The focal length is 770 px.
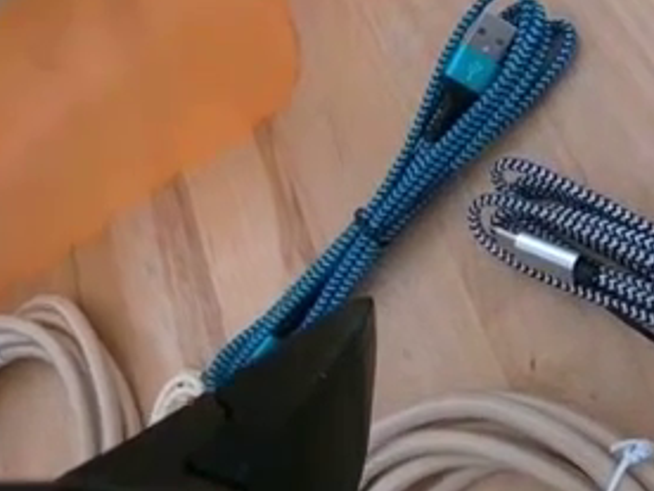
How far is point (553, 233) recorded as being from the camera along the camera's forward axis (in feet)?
0.672

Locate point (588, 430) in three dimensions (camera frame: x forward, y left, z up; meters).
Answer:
(0.184, -0.065, -0.046)

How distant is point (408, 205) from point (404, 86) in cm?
4.8

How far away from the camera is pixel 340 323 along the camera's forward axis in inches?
3.78

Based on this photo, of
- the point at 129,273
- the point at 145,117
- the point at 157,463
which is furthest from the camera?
the point at 129,273

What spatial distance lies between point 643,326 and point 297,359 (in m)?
0.132

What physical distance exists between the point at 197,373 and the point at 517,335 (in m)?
0.123

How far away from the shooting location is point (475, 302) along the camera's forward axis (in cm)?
22.6

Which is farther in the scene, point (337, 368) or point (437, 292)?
point (437, 292)

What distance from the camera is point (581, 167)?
21.1 cm

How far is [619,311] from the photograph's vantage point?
189mm

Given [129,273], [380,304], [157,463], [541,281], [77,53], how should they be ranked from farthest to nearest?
[77,53] > [129,273] > [380,304] > [541,281] > [157,463]

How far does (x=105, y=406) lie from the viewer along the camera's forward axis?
304mm

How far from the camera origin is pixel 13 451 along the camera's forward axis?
1.170 ft

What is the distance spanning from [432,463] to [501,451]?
0.073ft

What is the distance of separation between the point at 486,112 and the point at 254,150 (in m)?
0.107

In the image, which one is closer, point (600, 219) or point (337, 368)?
point (337, 368)

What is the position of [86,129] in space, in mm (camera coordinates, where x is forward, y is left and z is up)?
(285, 83, 42)

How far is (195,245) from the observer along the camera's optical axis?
30.9cm

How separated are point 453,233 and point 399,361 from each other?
0.043 m

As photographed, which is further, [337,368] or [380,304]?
[380,304]

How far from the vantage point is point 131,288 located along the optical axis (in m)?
0.329

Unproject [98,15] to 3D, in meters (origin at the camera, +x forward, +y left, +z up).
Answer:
(0.385, 0.109, 0.112)
